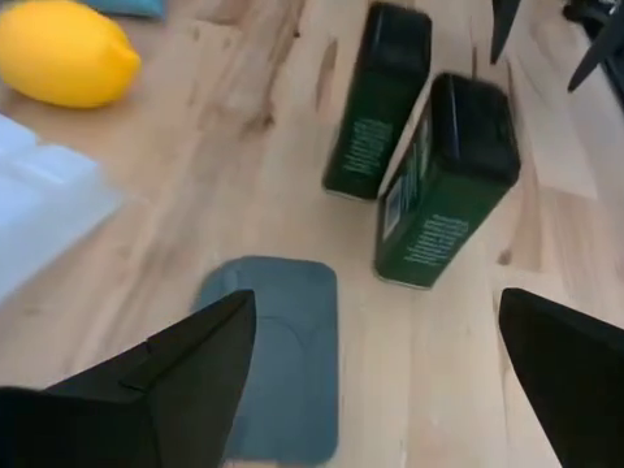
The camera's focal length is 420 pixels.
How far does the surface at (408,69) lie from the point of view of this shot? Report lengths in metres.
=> 0.188 m
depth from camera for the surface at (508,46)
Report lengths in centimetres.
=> 46.8 cm
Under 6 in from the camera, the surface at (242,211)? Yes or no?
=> no
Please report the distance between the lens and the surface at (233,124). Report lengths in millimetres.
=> 294 mm
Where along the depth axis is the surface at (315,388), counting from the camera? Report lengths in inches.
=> 7.5 in
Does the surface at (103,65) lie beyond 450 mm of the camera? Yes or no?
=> no
